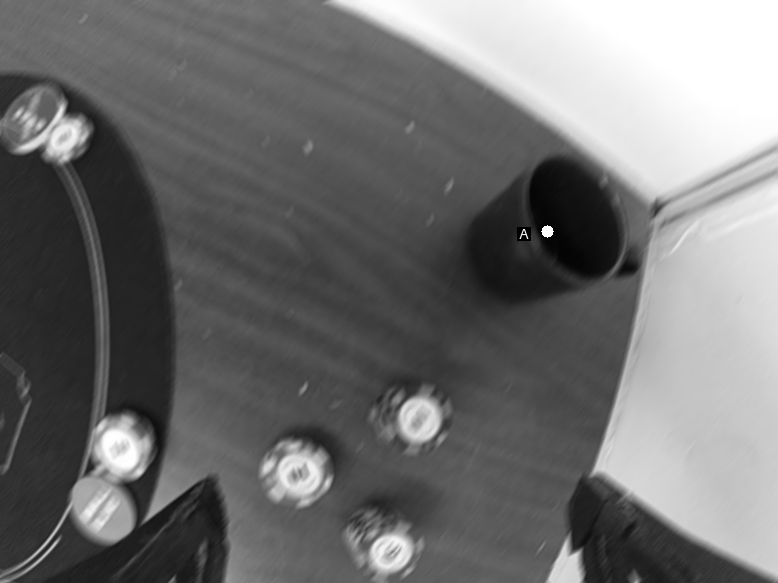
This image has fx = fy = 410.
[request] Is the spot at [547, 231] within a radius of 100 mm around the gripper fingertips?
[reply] no
